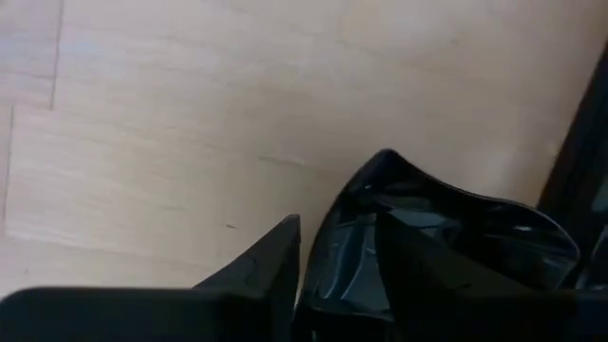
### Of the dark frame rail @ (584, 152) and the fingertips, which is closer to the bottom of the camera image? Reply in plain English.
The fingertips are nearer the bottom of the camera image than the dark frame rail @ (584, 152).

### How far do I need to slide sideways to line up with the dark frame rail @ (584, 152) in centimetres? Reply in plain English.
10.0 centimetres right to line up with the dark frame rail @ (584, 152).

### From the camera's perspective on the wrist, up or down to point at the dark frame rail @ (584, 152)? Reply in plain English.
Up from the camera's view.

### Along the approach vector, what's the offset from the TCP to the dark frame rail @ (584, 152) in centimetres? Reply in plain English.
2.1 centimetres ahead.

